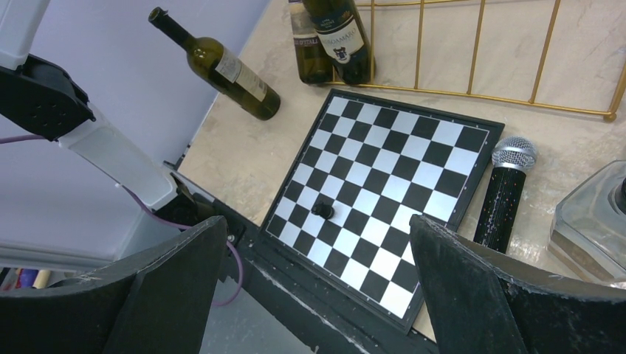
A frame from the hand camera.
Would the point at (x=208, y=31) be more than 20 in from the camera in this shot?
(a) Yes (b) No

a

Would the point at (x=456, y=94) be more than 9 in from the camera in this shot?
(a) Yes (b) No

a

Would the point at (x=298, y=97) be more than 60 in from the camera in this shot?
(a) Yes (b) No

b

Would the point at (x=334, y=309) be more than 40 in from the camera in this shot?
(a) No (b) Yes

a

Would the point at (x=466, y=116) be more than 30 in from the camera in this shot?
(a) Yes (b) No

b

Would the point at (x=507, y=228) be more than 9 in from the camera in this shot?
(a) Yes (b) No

a

